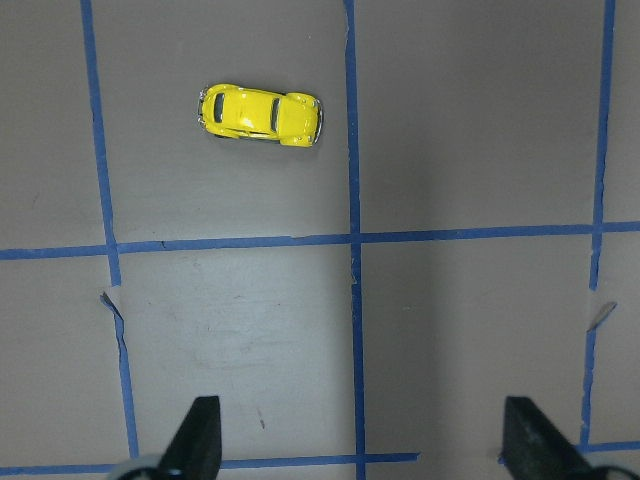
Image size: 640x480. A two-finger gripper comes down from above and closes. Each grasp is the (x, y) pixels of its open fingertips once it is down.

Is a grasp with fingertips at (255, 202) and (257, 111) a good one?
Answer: No

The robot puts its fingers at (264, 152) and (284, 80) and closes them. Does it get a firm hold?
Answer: Yes

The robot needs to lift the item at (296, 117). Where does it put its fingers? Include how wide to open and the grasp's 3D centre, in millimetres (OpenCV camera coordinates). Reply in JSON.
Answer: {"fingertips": [[258, 153], [265, 81]], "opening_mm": 65, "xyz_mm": [-57, -116, 432]}

